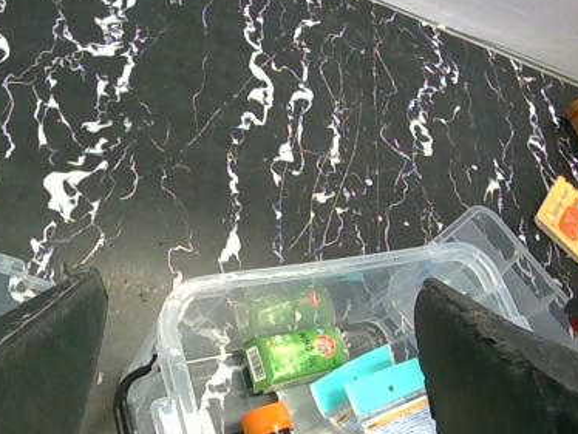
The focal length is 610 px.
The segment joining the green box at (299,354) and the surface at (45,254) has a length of 0.177 m.
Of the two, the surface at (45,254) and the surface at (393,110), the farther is the surface at (393,110).
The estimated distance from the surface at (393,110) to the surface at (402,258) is 0.284 m.
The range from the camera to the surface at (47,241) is 0.389 m.
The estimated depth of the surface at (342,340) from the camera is 0.416 m.
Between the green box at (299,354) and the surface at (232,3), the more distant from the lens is the surface at (232,3).
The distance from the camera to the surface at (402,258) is 0.348 m.
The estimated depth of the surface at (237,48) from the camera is 0.550 m.
